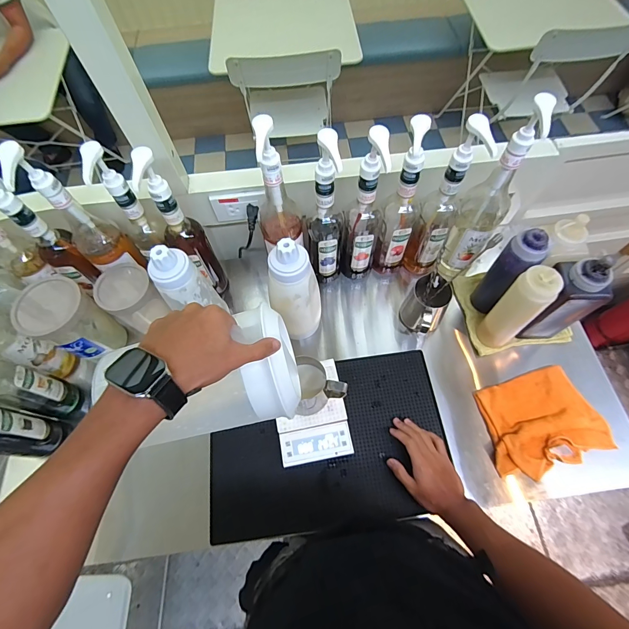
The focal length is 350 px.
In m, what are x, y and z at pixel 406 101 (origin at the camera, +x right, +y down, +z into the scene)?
(0.573, -1.328, 2.158)

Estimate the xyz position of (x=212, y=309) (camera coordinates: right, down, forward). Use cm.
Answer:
(-10.6, -0.5, 36.1)

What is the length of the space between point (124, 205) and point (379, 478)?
0.662 meters

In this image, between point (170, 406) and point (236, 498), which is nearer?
point (170, 406)

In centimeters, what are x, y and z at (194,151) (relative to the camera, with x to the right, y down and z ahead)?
(-77.1, -104.8, 222.4)

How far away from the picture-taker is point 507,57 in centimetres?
153.1

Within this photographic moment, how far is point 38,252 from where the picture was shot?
653mm

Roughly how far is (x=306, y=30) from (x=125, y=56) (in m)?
1.312

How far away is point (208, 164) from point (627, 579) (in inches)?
109.66

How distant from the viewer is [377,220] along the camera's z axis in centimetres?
69.2

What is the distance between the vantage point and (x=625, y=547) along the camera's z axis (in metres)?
1.201

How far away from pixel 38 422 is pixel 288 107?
5.451 ft

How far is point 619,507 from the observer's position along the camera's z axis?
1262 mm

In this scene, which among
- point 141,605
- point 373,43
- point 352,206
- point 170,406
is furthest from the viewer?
point 373,43

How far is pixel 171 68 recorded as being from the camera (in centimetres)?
193.1

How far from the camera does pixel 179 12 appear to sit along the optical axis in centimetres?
193.3

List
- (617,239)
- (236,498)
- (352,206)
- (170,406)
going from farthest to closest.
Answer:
(617,239) > (352,206) > (236,498) > (170,406)

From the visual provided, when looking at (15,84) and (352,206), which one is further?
(15,84)

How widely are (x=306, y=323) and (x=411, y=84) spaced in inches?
81.69

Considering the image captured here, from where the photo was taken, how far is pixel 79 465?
0.259 meters

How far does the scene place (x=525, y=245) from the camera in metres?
0.597

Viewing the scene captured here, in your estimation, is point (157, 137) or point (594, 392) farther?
point (594, 392)

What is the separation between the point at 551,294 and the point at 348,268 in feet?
1.271
